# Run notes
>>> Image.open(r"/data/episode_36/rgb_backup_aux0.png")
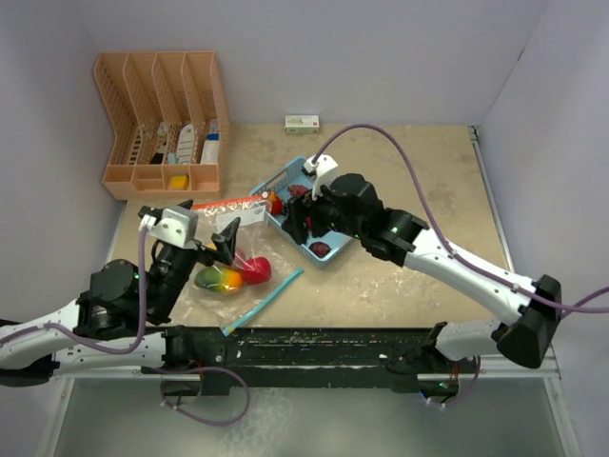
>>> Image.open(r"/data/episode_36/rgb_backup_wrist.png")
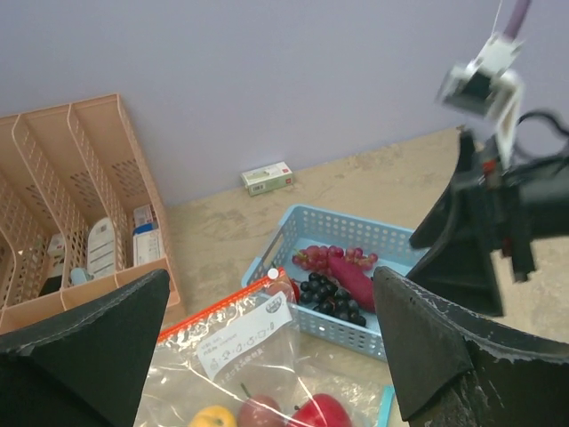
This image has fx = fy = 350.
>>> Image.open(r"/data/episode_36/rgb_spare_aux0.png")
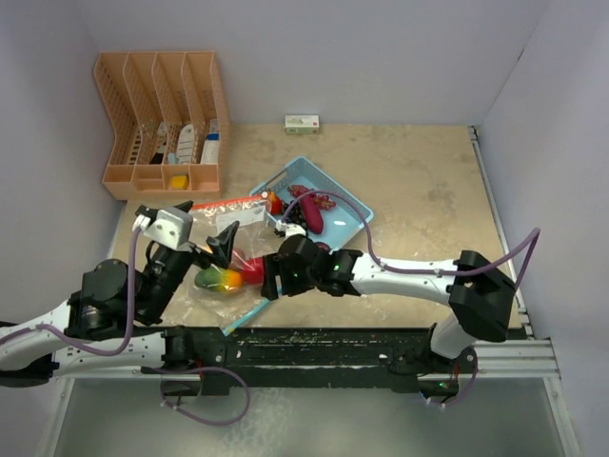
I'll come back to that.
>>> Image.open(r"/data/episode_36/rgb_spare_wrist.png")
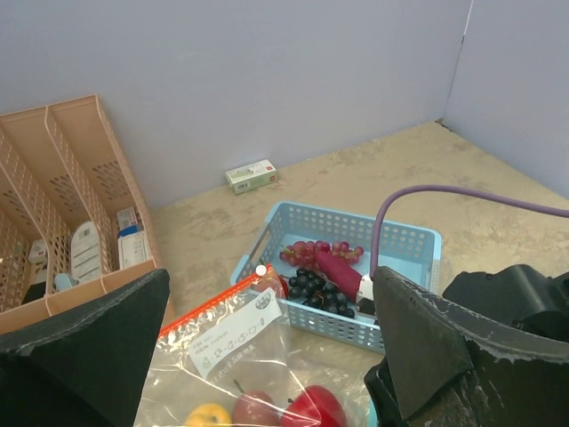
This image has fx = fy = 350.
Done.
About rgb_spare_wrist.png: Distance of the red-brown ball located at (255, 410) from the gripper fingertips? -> Measured at the fingertips, my distance to the red-brown ball located at (255, 410) is 33.9 centimeters.
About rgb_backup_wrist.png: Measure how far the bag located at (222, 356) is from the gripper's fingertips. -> The bag located at (222, 356) lies roughly 33.8 centimeters from the fingertips.
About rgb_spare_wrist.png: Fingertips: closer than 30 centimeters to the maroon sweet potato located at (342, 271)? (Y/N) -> N.
